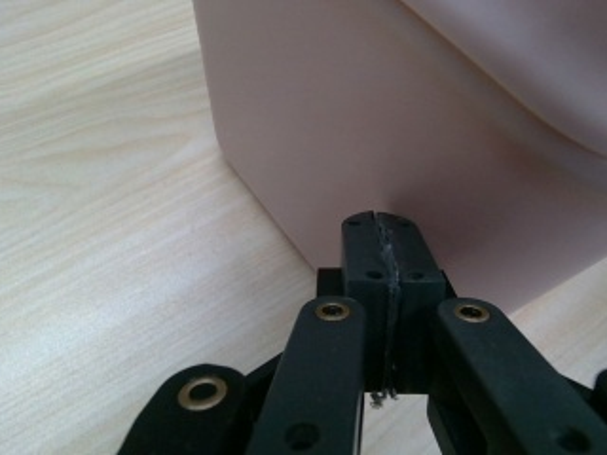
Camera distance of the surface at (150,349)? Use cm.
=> 16.0 centimetres
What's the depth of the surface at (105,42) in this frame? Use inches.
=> 9.7 inches
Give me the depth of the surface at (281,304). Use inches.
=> 6.8 inches
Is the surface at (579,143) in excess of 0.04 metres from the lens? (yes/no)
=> yes
